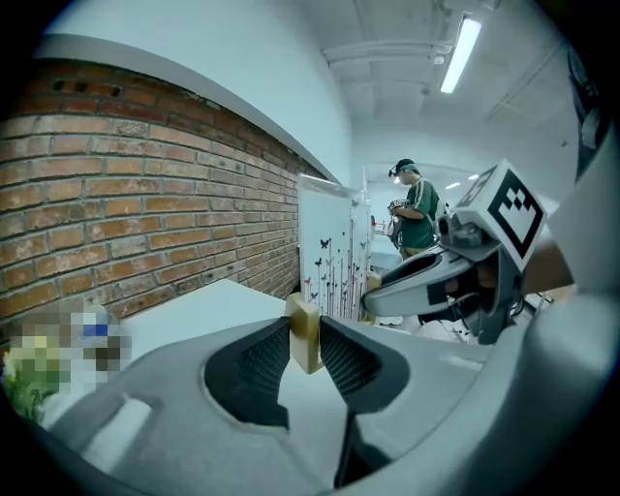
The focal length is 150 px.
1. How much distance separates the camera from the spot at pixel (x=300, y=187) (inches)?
3.9 in
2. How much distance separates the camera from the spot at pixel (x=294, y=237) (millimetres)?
1169 mm
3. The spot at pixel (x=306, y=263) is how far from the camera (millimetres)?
104 mm
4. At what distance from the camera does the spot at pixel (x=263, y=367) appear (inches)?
2.8 in
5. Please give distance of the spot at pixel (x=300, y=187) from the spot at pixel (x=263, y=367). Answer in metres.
0.121 m
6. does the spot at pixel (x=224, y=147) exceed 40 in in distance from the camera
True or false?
False
